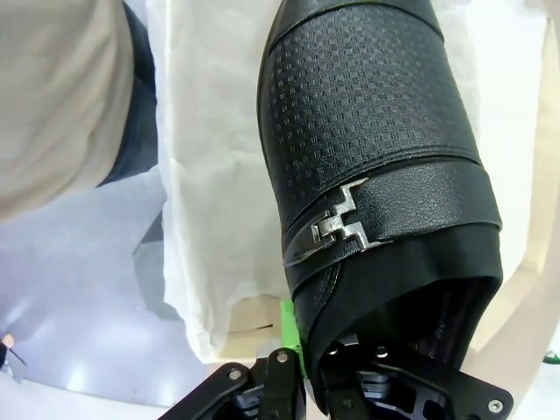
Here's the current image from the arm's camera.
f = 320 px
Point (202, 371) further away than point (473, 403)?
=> yes
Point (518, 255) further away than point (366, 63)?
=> yes
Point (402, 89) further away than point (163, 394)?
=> no
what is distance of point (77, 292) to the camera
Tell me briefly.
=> 125.8 cm from the camera.
